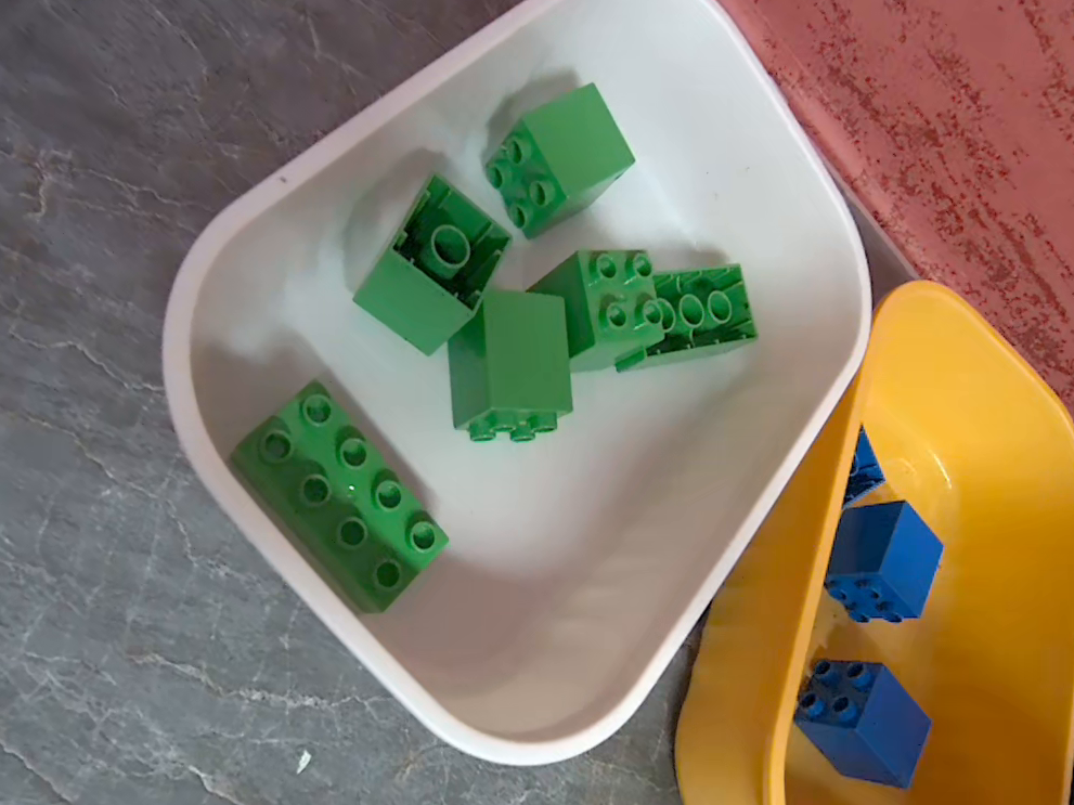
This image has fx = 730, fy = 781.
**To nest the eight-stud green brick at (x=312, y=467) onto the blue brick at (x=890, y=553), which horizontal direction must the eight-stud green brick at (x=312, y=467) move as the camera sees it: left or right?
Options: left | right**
right

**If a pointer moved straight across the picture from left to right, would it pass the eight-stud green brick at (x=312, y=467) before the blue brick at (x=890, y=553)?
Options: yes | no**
yes

